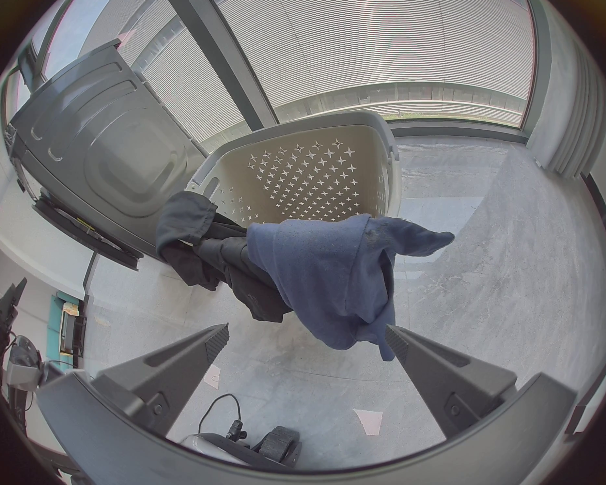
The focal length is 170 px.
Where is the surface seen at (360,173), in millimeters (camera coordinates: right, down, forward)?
(122, -146, 333)

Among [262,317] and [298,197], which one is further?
[298,197]

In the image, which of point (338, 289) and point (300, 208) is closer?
point (338, 289)

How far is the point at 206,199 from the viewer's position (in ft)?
0.981

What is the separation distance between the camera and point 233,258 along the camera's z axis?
0.220 m

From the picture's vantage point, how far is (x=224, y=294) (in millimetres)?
585

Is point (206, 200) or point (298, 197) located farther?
point (298, 197)

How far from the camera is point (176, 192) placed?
1.388ft

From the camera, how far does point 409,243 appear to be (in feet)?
0.423

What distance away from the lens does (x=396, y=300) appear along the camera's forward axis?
1.302ft

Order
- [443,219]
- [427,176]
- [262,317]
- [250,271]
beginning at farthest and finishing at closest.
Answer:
[427,176] > [443,219] > [262,317] > [250,271]

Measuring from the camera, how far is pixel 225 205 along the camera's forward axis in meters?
0.395

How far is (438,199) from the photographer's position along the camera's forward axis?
1.573 ft

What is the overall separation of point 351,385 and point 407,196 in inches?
23.77

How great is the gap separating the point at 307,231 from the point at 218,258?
158 mm

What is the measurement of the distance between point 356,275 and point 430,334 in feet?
1.275

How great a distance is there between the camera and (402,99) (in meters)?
0.572

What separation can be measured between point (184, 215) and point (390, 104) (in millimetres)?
941

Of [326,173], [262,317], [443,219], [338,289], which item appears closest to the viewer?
[338,289]

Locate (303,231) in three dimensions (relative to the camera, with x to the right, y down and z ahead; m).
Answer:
(0.000, -0.010, 0.145)

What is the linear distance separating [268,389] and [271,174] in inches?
23.37

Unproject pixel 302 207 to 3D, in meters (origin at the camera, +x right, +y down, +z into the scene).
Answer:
(-0.001, -0.106, 0.511)

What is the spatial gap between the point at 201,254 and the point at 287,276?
0.178m
